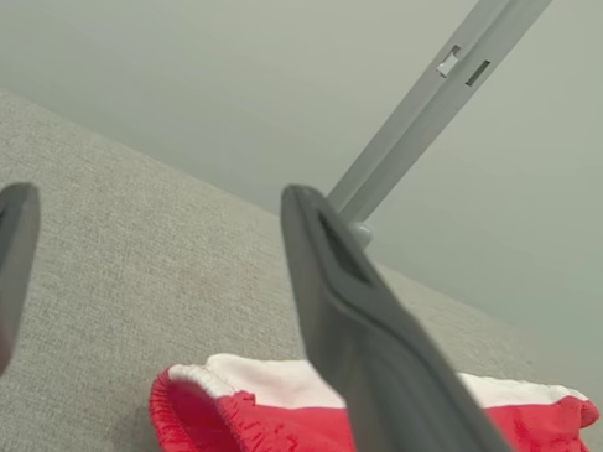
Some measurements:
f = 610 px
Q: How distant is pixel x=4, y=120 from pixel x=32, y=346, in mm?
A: Around 191 mm.
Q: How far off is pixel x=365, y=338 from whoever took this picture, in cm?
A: It's 8.4 cm away.
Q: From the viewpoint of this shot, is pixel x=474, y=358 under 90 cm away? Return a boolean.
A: true
